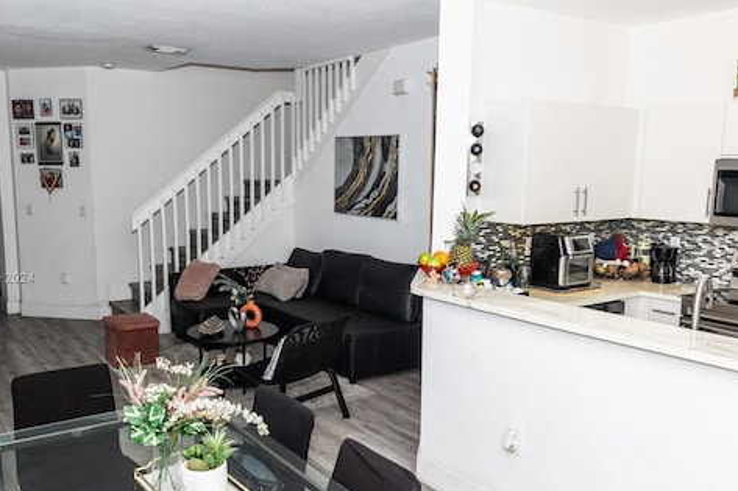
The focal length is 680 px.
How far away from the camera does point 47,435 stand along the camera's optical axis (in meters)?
2.72

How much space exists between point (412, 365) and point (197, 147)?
3995 mm

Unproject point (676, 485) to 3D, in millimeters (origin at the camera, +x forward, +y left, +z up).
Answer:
(2631, -1170, -918)

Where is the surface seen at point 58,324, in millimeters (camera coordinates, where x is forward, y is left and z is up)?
(7273, 3390, -867)

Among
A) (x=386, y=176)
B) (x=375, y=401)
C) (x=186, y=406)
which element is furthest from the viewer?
(x=386, y=176)

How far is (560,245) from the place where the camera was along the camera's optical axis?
14.1ft

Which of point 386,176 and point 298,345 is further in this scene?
point 386,176

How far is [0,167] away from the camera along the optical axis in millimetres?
7486

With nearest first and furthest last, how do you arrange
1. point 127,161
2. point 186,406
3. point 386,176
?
1. point 186,406
2. point 386,176
3. point 127,161

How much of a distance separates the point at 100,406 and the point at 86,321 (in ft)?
15.4

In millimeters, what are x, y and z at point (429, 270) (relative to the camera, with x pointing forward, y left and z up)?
(3776, -332, -139)

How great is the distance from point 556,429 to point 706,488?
2.18ft

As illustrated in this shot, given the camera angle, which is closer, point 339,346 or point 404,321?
point 339,346

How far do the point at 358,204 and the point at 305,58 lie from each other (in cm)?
149

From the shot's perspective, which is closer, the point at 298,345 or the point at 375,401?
the point at 298,345

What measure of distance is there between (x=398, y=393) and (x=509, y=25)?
275cm

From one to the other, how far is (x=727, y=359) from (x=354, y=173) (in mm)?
4722

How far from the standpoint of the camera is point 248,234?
7554mm

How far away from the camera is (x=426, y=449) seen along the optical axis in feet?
12.5

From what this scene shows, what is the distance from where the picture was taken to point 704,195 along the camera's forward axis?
4456 millimetres

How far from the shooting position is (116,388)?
5200mm

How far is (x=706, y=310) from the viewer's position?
417 cm

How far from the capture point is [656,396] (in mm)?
2678
